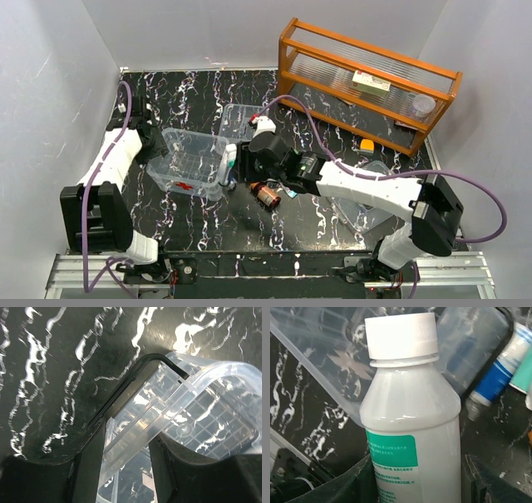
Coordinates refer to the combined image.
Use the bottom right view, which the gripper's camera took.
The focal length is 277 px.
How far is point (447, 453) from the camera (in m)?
0.119
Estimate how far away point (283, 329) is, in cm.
45.1
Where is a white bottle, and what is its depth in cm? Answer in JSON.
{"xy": [412, 412], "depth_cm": 10.6}
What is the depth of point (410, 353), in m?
0.105
